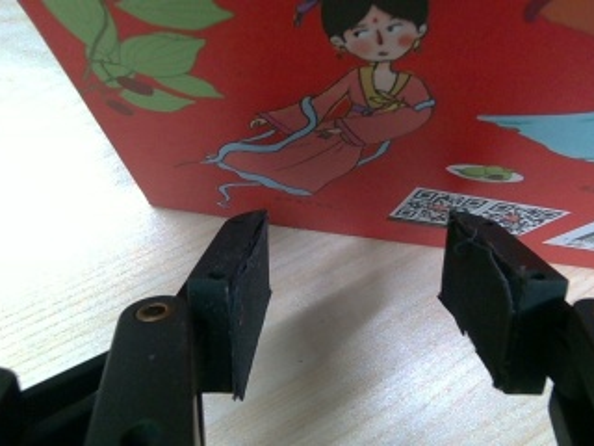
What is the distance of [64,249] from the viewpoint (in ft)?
0.413

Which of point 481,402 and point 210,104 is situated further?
point 481,402

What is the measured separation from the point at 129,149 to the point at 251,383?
7.5 cm

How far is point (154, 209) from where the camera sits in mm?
132

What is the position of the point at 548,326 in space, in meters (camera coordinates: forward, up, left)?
(0.068, -0.018, -0.045)

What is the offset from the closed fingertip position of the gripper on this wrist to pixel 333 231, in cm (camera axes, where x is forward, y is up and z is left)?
(2.4, 0.4, 0.6)

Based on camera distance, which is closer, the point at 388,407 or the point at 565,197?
the point at 565,197

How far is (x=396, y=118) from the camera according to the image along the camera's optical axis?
6.5 cm

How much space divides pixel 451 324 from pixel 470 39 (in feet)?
0.344

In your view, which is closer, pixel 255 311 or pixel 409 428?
pixel 255 311

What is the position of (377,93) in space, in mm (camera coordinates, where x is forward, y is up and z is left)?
(60, 19, -12)

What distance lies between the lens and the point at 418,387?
125 millimetres

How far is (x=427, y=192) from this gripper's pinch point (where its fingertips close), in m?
0.030

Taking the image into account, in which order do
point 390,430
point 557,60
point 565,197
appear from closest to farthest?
1. point 557,60
2. point 565,197
3. point 390,430

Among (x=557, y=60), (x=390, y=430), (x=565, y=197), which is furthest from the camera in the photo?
(x=390, y=430)

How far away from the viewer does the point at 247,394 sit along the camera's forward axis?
0.120 m

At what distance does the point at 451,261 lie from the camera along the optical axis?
91mm

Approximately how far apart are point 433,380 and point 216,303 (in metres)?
0.088

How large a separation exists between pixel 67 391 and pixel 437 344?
0.343ft

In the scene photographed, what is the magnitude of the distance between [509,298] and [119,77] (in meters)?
0.076

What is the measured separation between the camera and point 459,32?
4.7 centimetres

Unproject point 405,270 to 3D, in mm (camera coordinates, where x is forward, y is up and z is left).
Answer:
(135, -16, -37)

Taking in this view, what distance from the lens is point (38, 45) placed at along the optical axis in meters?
0.144

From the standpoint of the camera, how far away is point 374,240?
0.449ft

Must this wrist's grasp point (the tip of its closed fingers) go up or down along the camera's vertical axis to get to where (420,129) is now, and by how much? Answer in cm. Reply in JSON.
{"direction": "up", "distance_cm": 2.2}

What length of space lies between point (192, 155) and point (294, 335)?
67mm

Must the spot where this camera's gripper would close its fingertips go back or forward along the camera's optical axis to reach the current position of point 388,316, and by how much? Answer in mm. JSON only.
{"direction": "forward", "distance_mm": 18}
